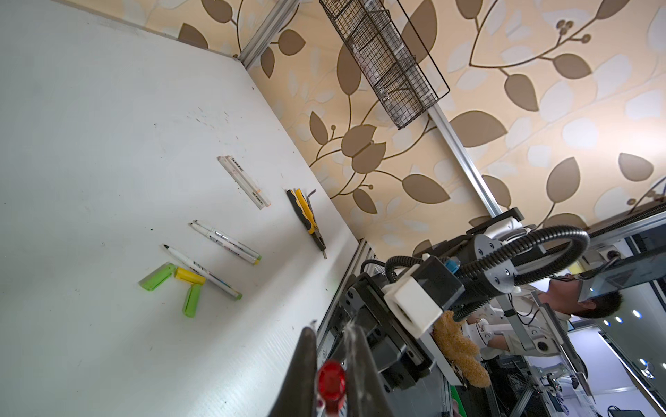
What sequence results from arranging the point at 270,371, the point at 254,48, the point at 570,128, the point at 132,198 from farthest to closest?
the point at 254,48
the point at 570,128
the point at 270,371
the point at 132,198

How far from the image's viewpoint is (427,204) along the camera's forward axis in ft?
2.52

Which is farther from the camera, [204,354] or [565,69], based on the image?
[565,69]

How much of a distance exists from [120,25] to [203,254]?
47.0 centimetres

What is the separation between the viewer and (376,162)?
787 millimetres

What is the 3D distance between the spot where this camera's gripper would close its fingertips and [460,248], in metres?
0.21

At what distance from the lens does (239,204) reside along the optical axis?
0.48 meters

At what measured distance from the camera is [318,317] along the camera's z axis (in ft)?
1.65

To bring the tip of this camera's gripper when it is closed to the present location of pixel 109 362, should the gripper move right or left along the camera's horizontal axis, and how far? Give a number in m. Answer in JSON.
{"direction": "left", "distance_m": 0.233}

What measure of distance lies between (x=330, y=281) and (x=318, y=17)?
0.74m

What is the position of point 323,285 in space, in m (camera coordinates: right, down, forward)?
(-0.022, 0.177, 0.566)

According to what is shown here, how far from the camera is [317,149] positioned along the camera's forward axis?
0.84 metres

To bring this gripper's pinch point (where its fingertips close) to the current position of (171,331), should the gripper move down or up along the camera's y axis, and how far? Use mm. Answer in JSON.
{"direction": "down", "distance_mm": 96}

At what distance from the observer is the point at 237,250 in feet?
1.36

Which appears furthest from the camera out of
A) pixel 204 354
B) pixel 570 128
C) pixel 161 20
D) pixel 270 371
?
pixel 570 128

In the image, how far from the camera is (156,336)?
0.28m

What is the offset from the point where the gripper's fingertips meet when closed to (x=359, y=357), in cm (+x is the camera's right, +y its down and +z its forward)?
(1.0, -0.6, -2.0)

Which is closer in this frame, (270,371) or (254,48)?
(270,371)

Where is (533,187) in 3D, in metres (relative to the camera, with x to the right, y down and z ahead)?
(0.564, -0.053, 0.651)

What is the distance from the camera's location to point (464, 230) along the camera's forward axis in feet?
2.47

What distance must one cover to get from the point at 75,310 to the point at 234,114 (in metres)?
0.49

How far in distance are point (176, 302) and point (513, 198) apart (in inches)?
32.81

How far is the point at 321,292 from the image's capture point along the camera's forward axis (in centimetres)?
54.9

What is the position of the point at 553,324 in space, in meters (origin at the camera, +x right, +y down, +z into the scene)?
(0.586, 0.286, 0.613)

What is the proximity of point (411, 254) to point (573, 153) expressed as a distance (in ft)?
1.66

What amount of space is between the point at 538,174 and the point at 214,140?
84.1cm
